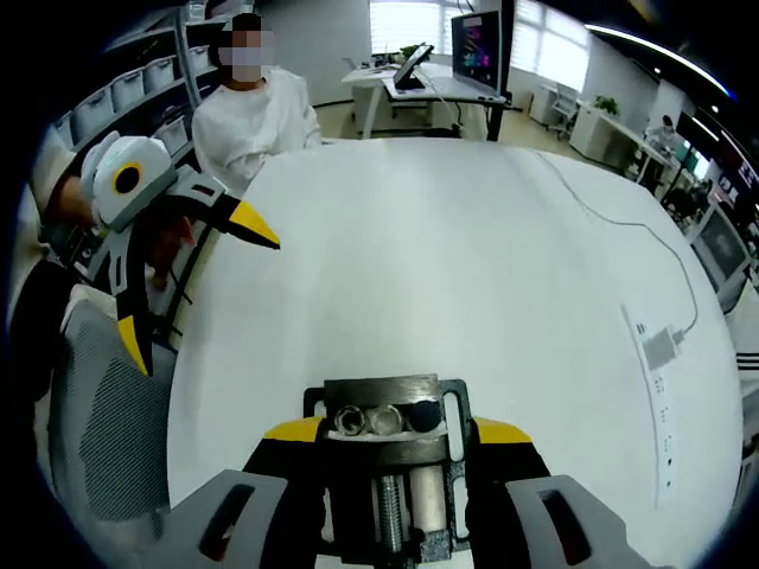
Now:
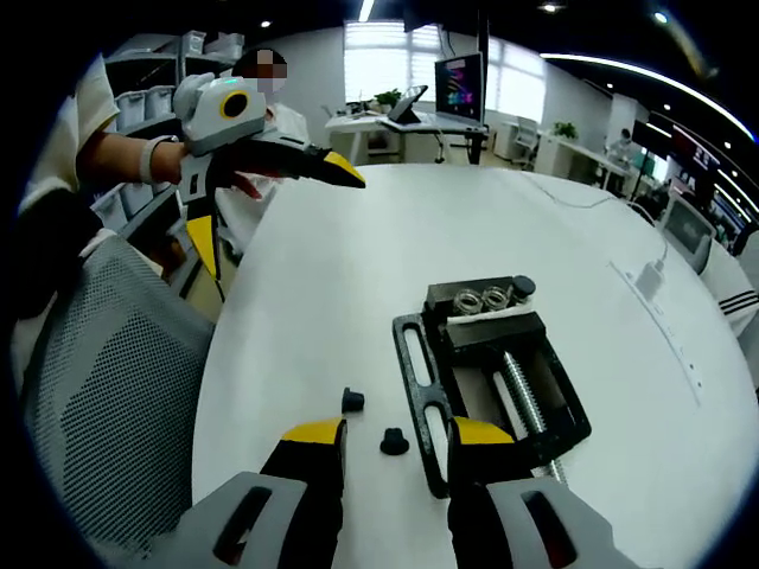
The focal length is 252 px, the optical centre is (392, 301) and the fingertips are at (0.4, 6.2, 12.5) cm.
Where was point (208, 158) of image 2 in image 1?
[127, 231]
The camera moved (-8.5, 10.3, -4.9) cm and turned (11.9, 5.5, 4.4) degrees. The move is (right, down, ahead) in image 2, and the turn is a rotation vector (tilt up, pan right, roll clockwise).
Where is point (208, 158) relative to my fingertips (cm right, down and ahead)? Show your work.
Same point in image 1: (127, 231)
Lens distortion: too large to triangulate
Depth ≈ 14.5 cm
Right of the camera ≈ -15.8 cm
Down from the camera ≈ -12.3 cm
Offset = (right, down, depth) - fingertips = (-15.8, -12.3, 14.5) - (0.4, 6.2, 12.5) = (-16.2, -18.5, 2.0) cm
If I closed now, would that point be between the fingertips? no
